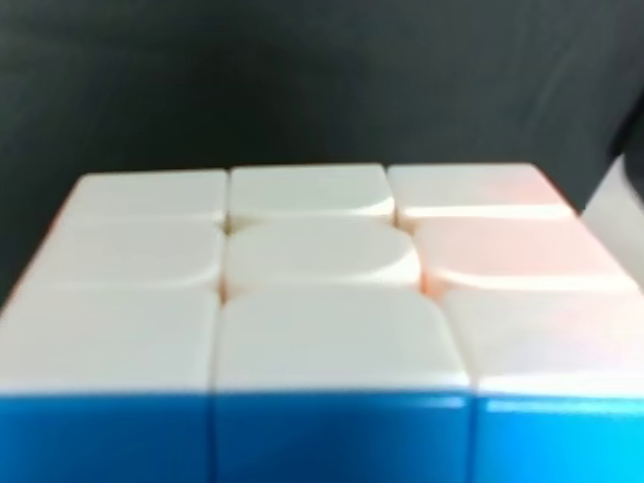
Can you tell how far the cube @ column 314, row 336 is from the camera in cm? roughly 8.3 cm
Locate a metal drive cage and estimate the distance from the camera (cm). no metal drive cage in this image
what depth is the spot at pixel column 237, row 20 at
[cm] roughly 34.7 cm
